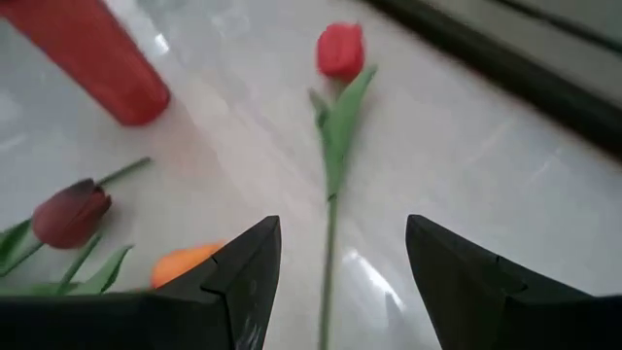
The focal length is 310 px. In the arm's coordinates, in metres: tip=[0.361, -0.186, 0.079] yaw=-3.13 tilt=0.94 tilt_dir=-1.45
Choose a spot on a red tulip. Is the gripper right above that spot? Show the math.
Red tulip: at (68, 215)
Spot straight below the gripper: (356, 288)
Gap right in the image ≈ -0.183 m
Gap up in the image ≈ 0.045 m
Image right, in the arm's axes = (cos(yaw), sin(yaw)) = (cos(-3.13), sin(-3.13)) = (-1.000, -0.012)
Image up, in the arm's axes = (-sin(yaw), cos(yaw)) = (0.012, -1.000)
Move = gap right * image right + gap up * image up = -0.183 * (-1.000, -0.012) + 0.045 * (0.012, -1.000) = (0.184, -0.043) m
Goal = tip + move = (0.361, -0.186) + (0.184, -0.043) = (0.545, -0.229) m
Distance to move = sqrt(0.184^2 + (-0.043)^2) = 0.189 m
Lined up (within 0.02 m)? 0.189 >= 0.02, so no
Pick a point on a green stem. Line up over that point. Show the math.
Green stem: at (331, 232)
Spot straight below the gripper: (356, 288)
Gap right in the image ≈ -0.013 m
Gap up in the image ≈ 0.033 m
Image right, in the arm's axes = (cos(yaw), sin(yaw)) = (cos(-3.13), sin(-3.13)) = (-1.000, -0.012)
Image up, in the arm's axes = (-sin(yaw), cos(yaw)) = (0.012, -1.000)
Move = gap right * image right + gap up * image up = -0.013 * (-1.000, -0.012) + 0.033 * (0.012, -1.000) = (0.013, -0.033) m
Goal = tip + move = (0.361, -0.186) + (0.013, -0.033) = (0.374, -0.219) m
Distance to move = sqrt(0.013^2 + (-0.033)^2) = 0.035 m
Lined up before the move (within 0.02 m)? 0.035 >= 0.02, so no
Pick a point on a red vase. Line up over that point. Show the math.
Red vase: at (72, 27)
Spot straight below the gripper: (356, 288)
Gap right in the image ≈ -0.160 m
Gap up in the image ≈ 0.136 m
Image right, in the arm's axes = (cos(yaw), sin(yaw)) = (cos(-3.13), sin(-3.13)) = (-1.000, -0.012)
Image up, in the arm's axes = (-sin(yaw), cos(yaw)) = (0.012, -1.000)
Move = gap right * image right + gap up * image up = -0.160 * (-1.000, -0.012) + 0.136 * (0.012, -1.000) = (0.162, -0.134) m
Goal = tip + move = (0.361, -0.186) + (0.162, -0.134) = (0.523, -0.320) m
Distance to move = sqrt(0.162^2 + (-0.134)^2) = 0.210 m
Lined up before the move (within 0.02 m)? 0.210 >= 0.02, so no
